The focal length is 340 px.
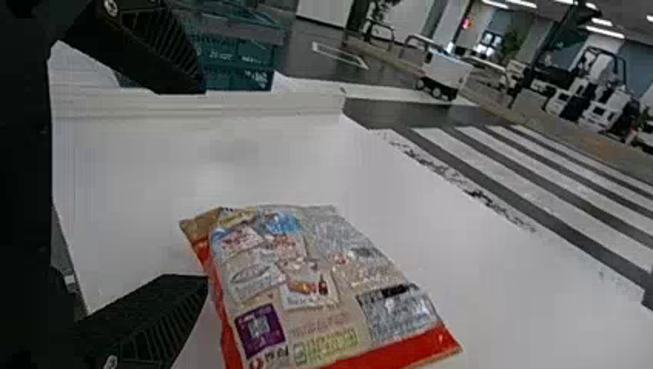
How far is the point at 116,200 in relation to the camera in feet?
1.18

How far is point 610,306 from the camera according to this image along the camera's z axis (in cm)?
45.0

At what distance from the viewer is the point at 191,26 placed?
1.939 feet

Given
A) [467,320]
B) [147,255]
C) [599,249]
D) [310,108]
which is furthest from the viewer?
[599,249]

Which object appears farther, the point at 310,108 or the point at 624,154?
the point at 624,154

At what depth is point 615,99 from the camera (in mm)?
7713

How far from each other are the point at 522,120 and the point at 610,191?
7.982 ft

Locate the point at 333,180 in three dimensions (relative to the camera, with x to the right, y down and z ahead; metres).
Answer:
(0.003, -0.004, 0.536)

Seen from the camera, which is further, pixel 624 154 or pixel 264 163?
pixel 624 154

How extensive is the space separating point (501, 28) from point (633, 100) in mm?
5398

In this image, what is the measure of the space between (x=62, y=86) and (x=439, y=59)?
572.6 cm

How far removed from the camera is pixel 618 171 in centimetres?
492.2

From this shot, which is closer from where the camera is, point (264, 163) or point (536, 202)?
point (264, 163)

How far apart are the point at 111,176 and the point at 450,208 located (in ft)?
1.62

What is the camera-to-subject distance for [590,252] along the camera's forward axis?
2334 mm

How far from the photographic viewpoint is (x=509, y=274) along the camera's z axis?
17.61 inches

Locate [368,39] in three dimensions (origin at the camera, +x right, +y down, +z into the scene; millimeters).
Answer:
(1015, -3949, 9129)

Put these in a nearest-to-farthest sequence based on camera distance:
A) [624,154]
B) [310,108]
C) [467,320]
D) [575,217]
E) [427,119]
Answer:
[467,320] → [310,108] → [575,217] → [427,119] → [624,154]

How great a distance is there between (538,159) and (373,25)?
21.819 ft

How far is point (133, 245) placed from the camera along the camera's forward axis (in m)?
0.32

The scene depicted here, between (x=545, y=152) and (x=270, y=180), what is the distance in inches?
200.89

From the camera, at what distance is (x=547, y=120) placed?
6521 millimetres

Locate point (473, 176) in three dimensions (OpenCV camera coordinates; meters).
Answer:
(1.252, -0.062, 2.946)
